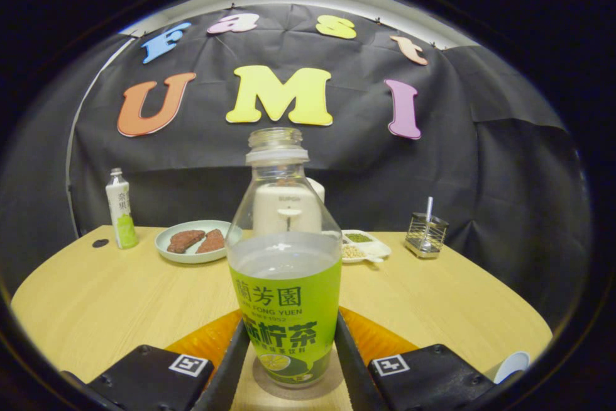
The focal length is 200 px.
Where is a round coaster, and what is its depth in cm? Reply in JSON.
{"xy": [331, 378], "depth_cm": 13.7}
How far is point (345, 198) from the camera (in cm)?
61.8
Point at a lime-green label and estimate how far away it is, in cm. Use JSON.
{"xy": [290, 307], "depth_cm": 9.3}
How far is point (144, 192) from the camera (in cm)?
51.5
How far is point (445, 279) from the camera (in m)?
0.323
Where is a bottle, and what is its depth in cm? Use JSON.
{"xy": [284, 233], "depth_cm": 9.6}
